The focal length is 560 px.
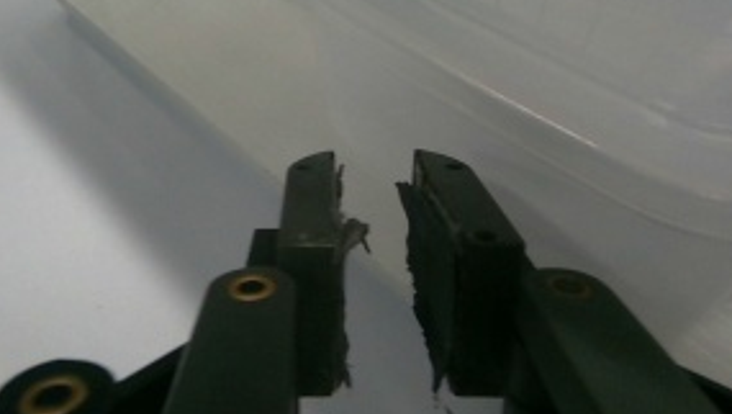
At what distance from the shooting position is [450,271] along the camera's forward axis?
0.076 m

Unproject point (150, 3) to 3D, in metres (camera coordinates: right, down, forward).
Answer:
(-0.088, -0.083, 0.217)

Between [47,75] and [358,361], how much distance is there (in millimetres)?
174

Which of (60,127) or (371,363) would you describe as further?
(60,127)

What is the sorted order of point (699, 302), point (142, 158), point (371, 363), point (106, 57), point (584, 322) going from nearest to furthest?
1. point (584, 322)
2. point (699, 302)
3. point (371, 363)
4. point (142, 158)
5. point (106, 57)

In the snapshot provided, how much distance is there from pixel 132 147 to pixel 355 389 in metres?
0.117

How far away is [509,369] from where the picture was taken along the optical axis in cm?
7.5

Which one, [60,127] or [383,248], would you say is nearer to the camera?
[383,248]

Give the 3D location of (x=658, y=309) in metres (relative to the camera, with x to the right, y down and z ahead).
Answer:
(0.067, 0.023, 0.135)

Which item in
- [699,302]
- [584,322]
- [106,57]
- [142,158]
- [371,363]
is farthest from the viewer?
[106,57]

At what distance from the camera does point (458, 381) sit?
0.076 meters

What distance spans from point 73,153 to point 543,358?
0.189m

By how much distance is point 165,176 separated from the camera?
191 millimetres

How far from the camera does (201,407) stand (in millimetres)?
54

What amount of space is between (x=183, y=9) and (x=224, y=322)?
18.2cm

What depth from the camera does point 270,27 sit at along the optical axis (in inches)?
8.03

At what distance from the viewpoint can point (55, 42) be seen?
231 millimetres

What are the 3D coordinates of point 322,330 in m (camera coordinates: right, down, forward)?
(-0.006, 0.017, 0.077)

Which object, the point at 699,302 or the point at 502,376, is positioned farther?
the point at 699,302

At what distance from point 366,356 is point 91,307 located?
8.5cm

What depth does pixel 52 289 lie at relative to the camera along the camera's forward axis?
17.0 cm

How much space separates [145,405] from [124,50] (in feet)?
0.577

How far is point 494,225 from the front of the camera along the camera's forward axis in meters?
0.078
